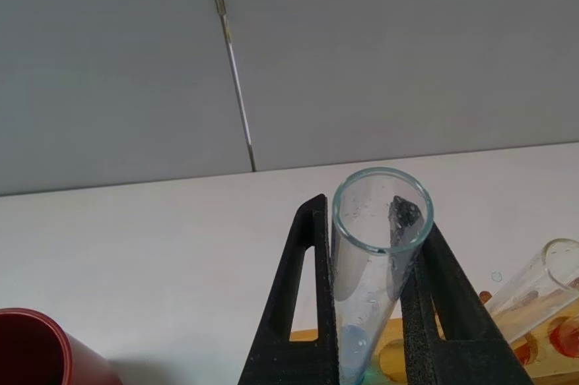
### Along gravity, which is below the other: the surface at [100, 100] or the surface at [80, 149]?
surface at [80, 149]

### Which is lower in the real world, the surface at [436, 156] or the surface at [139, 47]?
surface at [436, 156]

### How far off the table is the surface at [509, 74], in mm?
93

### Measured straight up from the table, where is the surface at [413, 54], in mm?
118

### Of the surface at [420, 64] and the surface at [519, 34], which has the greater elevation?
surface at [519, 34]

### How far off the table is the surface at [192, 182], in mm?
0

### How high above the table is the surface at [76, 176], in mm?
19

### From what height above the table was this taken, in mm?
306

